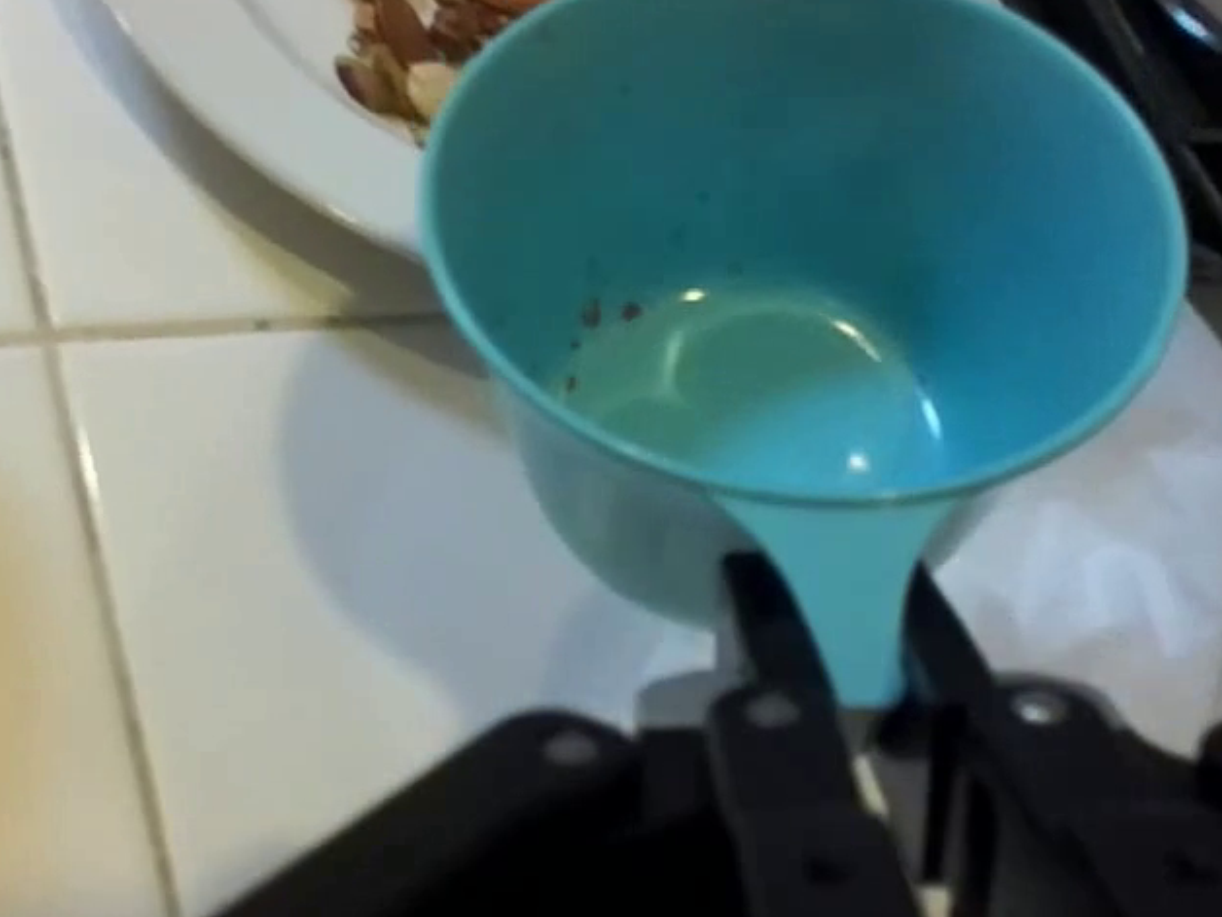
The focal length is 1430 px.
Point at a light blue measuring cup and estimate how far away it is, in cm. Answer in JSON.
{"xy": [824, 193], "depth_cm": 21.5}
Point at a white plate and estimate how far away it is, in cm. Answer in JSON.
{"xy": [152, 0], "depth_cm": 28.2}
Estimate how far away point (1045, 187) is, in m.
0.192
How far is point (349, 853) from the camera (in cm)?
10.7
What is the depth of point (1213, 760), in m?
0.120
